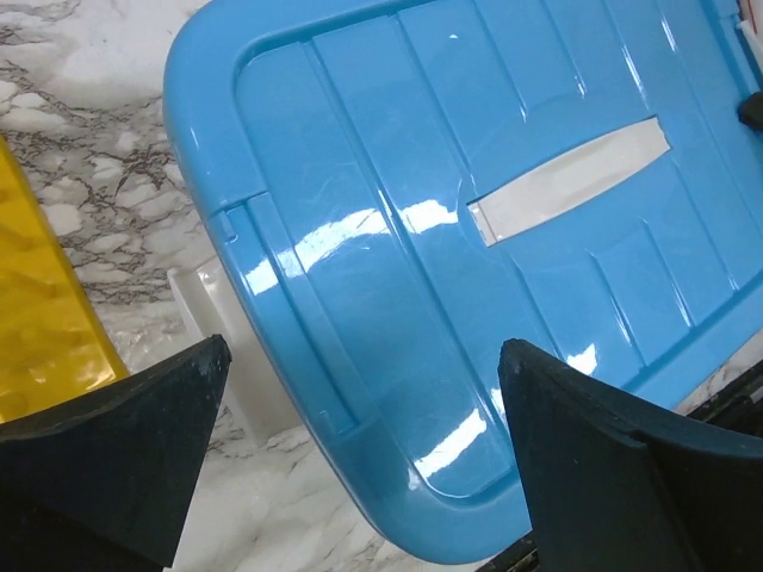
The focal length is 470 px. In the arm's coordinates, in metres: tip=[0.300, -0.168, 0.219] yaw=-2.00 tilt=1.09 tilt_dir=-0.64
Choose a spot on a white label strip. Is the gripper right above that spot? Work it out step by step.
White label strip: at (597, 166)
Where the gripper would land: (345, 353)
Gap right in the image ≈ 0.127 m
Gap up in the image ≈ 0.092 m
Image right, in the arm's axes = (cos(yaw), sin(yaw)) = (cos(-2.00), sin(-2.00)) = (-0.416, -0.909)
Image up, in the arm's axes = (-sin(yaw), cos(yaw)) = (0.909, -0.416)
Move = gap right × image right + gap up × image up = 0.127 × (-0.416, -0.909) + 0.092 × (0.909, -0.416) = (0.031, -0.154) m
Goal = tip + move = (0.300, -0.168) + (0.031, -0.154) = (0.331, -0.322) m
Distance to move = √(0.031² + (-0.154)²) = 0.157 m
Lined up (within 0.02 m)? 0.157 ≥ 0.02, so no
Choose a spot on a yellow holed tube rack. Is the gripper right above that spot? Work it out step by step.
Yellow holed tube rack: at (60, 356)
Where the gripper would land: (345, 353)
Gap right in the image ≈ -0.129 m
Gap up in the image ≈ 0.004 m
Image right, in the arm's axes = (cos(yaw), sin(yaw)) = (cos(-2.00), sin(-2.00)) = (-0.416, -0.909)
Image up, in the arm's axes = (-sin(yaw), cos(yaw)) = (0.909, -0.416)
Move = gap right × image right + gap up × image up = -0.129 × (-0.416, -0.909) + 0.004 × (0.909, -0.416) = (0.057, 0.116) m
Goal = tip + move = (0.300, -0.168) + (0.057, 0.116) = (0.357, -0.052) m
Distance to move = √(0.057² + 0.116²) = 0.129 m
Lined up (within 0.02 m)? 0.129 ≥ 0.02, so no
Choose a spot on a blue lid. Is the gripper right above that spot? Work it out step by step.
Blue lid: at (346, 131)
Where the gripper would land: (345, 353)
Gap right in the image ≈ -0.002 m
Gap up in the image ≈ 0.085 m
Image right, in the arm's axes = (cos(yaw), sin(yaw)) = (cos(-2.00), sin(-2.00)) = (-0.416, -0.909)
Image up, in the arm's axes = (-sin(yaw), cos(yaw)) = (0.909, -0.416)
Move = gap right × image right + gap up × image up = -0.002 × (-0.416, -0.909) + 0.085 × (0.909, -0.416) = (0.078, -0.034) m
Goal = tip + move = (0.300, -0.168) + (0.078, -0.034) = (0.378, -0.202) m
Distance to move = √(0.078² + (-0.034)²) = 0.085 m
Lined up (within 0.02 m)? 0.085 ≥ 0.02, so no
